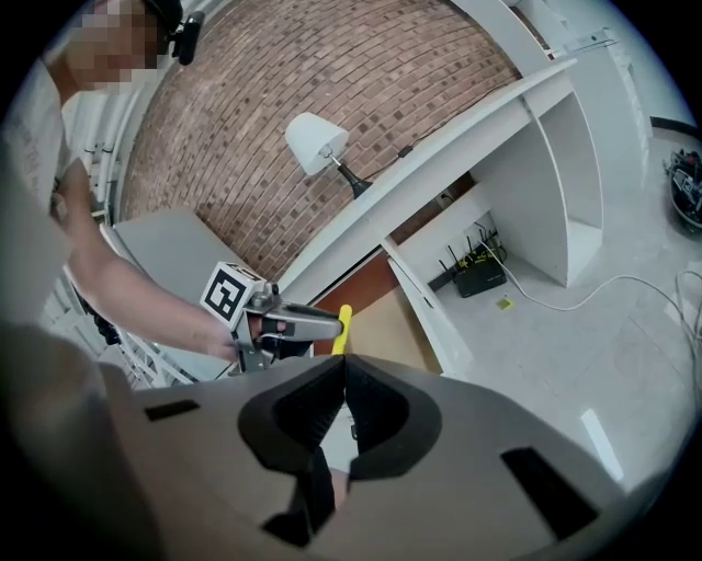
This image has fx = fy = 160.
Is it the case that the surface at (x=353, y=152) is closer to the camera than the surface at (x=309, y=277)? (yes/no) no
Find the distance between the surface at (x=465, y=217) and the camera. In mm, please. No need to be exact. 694 millimetres
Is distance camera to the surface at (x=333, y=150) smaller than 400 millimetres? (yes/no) no
